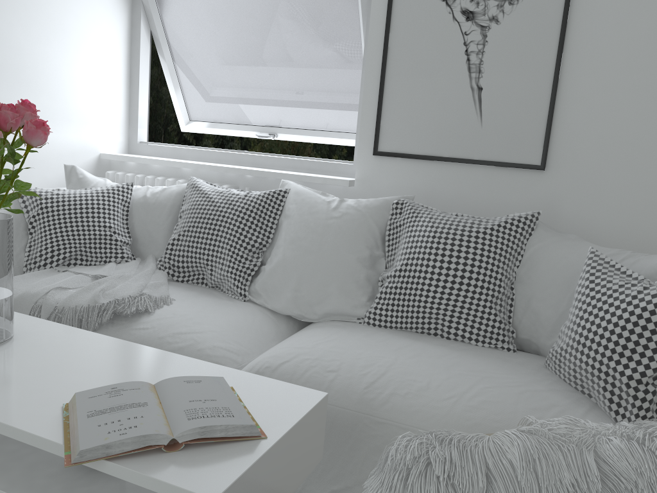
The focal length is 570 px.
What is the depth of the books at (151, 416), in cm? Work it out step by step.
Opposite edges: (63, 457), (263, 430)
Actual size ≈ 38.3 cm
Size in the image = sqrt((263 - 63)^2 + (457 - 430)^2) = 202 px
Distance from the camera = focal length * actual size / size in the image = 570 * 38.3 / 202 = 108.1 cm
